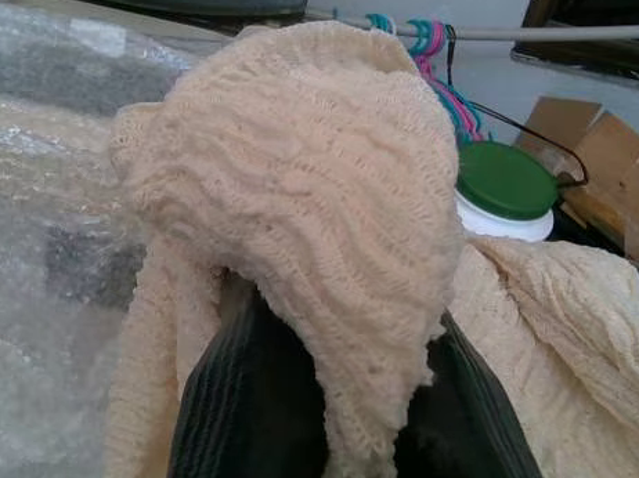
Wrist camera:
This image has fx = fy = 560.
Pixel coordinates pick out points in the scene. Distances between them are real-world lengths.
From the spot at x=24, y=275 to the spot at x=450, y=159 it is 28.9 centimetres.
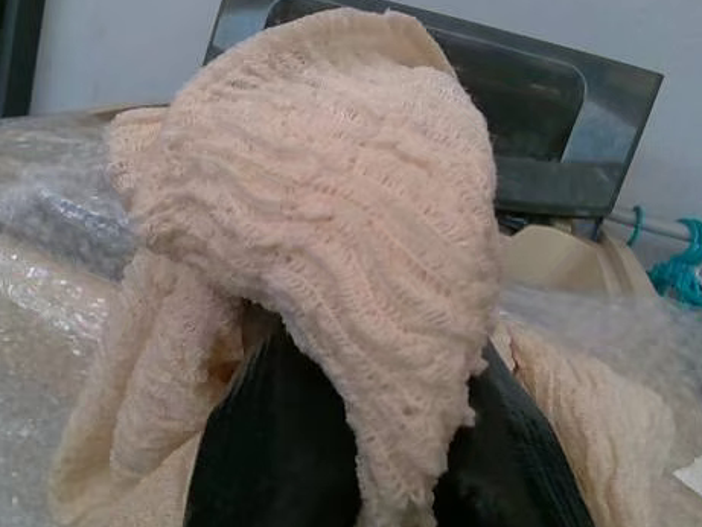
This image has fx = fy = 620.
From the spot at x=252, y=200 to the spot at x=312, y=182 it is 0.7 centimetres.
